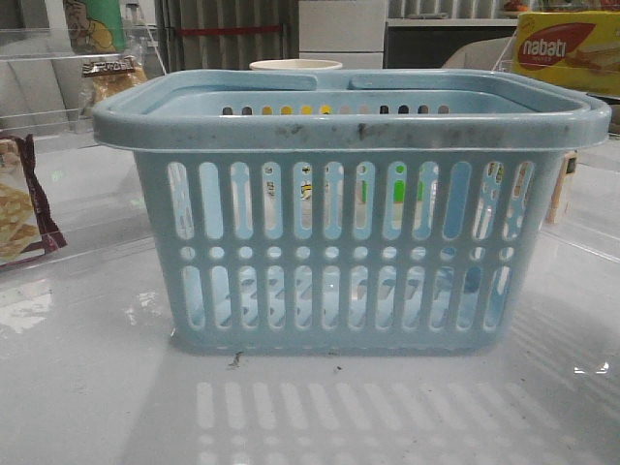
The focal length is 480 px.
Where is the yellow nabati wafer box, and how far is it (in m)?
(579, 50), 0.581 m
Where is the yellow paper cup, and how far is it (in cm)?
(288, 65), 68.1 cm
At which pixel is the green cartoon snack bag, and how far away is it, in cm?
(94, 26), 58.9 cm
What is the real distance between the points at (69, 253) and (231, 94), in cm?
24.4
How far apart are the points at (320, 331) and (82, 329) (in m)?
0.198
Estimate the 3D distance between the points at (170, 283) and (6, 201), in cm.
24.8
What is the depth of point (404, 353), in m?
0.362
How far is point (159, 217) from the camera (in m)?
0.309
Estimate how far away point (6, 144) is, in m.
0.468
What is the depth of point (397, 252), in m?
0.312
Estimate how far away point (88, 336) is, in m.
0.381
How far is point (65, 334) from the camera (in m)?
0.382
